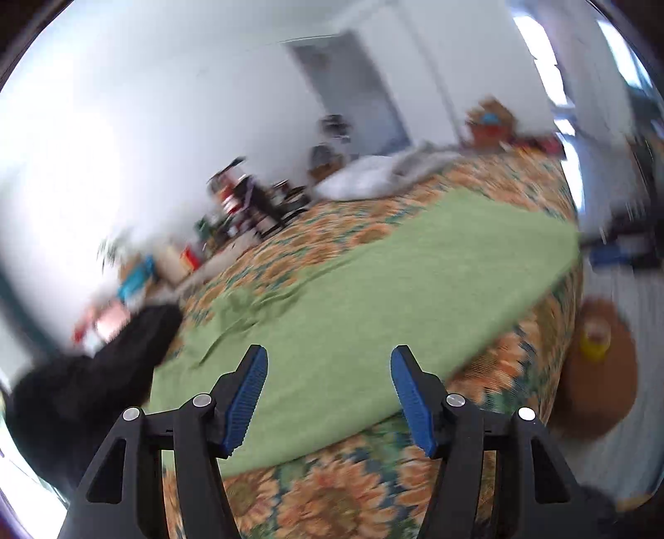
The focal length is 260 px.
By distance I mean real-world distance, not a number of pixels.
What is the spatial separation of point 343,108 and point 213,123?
6.158 feet

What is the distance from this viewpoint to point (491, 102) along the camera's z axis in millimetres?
2066

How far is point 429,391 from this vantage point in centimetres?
7.8

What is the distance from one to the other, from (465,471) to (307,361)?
0.620 ft

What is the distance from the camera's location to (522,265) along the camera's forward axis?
19.4cm

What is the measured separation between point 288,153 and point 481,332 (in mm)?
2969

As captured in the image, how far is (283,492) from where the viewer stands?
0.454 ft

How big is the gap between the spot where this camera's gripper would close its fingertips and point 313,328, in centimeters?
12.5

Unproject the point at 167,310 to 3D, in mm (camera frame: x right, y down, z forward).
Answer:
(-322, 53, 427)

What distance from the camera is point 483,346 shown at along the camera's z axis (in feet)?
0.54

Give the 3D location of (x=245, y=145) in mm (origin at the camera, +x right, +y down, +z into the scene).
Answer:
(-909, -1486, 2325)

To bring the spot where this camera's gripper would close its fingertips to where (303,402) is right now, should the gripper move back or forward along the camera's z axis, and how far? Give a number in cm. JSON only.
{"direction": "forward", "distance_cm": 6.0}

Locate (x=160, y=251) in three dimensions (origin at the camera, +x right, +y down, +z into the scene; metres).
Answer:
(-1.453, -0.273, 1.813)

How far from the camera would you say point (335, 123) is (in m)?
2.75

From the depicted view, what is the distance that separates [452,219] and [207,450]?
35.1 centimetres

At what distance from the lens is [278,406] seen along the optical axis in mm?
197

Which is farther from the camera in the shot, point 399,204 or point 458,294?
point 399,204

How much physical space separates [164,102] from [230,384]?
2.96 meters

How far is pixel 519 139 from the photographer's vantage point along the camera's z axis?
82.47 inches

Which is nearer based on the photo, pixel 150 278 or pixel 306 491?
pixel 306 491

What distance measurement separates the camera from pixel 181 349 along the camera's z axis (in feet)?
1.19

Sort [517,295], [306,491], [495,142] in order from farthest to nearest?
[495,142] → [517,295] → [306,491]

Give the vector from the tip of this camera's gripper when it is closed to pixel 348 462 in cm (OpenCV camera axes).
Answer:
(1.4, 9.0, 1.3)

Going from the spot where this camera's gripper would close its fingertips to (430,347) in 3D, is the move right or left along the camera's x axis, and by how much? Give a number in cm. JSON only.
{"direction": "right", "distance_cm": 7.8}

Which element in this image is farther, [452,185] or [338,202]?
[338,202]

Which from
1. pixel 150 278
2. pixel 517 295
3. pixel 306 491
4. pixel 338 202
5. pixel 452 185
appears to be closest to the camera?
pixel 306 491

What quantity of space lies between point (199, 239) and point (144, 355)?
6.773 ft
